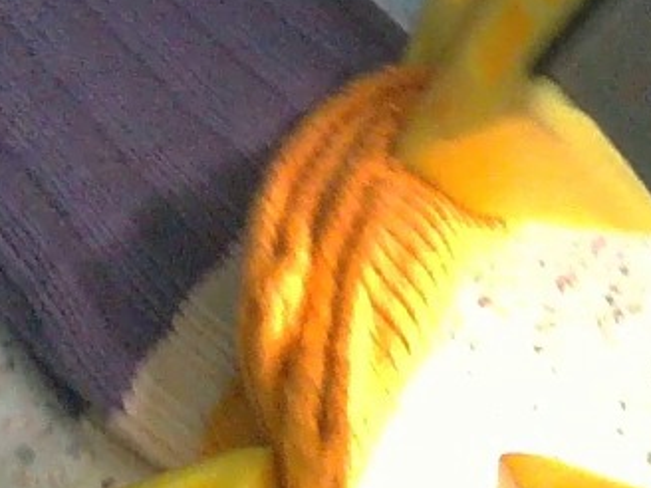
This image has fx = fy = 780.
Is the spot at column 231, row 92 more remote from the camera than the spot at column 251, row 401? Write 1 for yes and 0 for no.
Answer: 1
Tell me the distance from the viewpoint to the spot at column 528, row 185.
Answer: About 4.2 inches from the camera.
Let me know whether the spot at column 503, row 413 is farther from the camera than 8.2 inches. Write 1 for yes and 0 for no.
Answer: 0
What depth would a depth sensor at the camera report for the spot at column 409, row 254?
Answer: Somewhere near 4.2 inches.
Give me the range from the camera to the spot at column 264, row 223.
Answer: Its depth is about 4.0 inches.
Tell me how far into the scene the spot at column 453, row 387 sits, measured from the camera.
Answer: Looks like 5.1 inches.
